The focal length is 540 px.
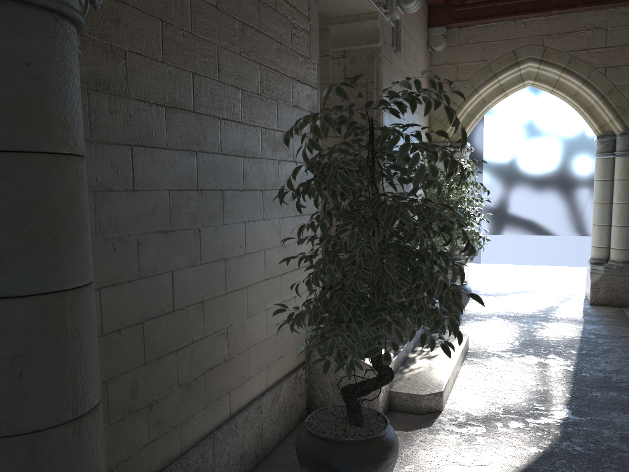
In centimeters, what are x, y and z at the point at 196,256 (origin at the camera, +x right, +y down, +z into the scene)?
(-43, -2, 197)

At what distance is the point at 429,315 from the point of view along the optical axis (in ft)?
6.20

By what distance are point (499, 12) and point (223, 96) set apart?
4.52 m

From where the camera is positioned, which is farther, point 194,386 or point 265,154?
point 265,154

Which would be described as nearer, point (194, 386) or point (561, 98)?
point (194, 386)

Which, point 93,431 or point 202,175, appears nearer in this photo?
point 93,431

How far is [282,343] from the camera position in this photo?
8.79 ft

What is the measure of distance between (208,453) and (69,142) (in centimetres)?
146

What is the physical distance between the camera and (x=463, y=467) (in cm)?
240

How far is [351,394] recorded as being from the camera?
83.4 inches

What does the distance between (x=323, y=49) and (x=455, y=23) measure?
7.27 ft

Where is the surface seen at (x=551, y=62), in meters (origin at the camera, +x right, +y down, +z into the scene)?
(2.42, -2.02, 5.55)

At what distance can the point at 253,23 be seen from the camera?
230 cm

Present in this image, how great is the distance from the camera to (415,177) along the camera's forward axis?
171 centimetres

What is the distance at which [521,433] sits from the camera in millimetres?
2725

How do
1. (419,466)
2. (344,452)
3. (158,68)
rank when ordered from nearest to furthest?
(158,68)
(344,452)
(419,466)

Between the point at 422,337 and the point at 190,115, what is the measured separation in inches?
45.3

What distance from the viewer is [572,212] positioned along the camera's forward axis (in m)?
7.33

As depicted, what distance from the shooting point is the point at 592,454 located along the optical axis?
250 cm

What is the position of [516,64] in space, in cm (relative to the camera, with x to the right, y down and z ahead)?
(210, -204, 566)

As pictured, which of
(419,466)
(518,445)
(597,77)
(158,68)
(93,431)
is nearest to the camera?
(93,431)

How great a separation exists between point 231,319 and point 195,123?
2.58 ft

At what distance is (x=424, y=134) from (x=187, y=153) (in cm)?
436
